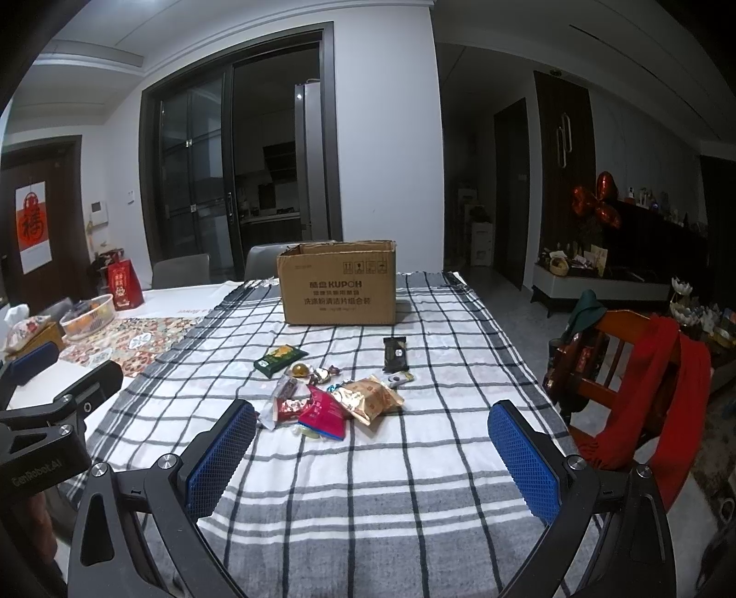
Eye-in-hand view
**Question:** Let me know whether point [418, 156] is farther from the camera than 0.8 metres. Answer in JSON.
**Answer:** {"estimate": true}

**Question:** Let me know whether point [574, 242] is farther from the camera than 1 metre. Answer in JSON.
**Answer:** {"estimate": true}

**Question:** Let me know whether point [490, 462] is farther from the camera than 0.1 metres. Answer in JSON.
**Answer:** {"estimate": true}

**Question:** Let me know whether point [202, 239] is farther from the camera than 0.8 metres. Answer in JSON.
**Answer:** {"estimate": true}

